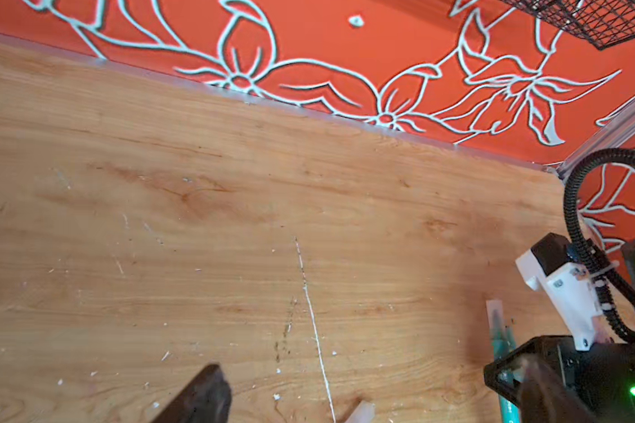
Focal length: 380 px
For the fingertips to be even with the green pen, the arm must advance 252 mm.
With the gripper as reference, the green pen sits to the right.
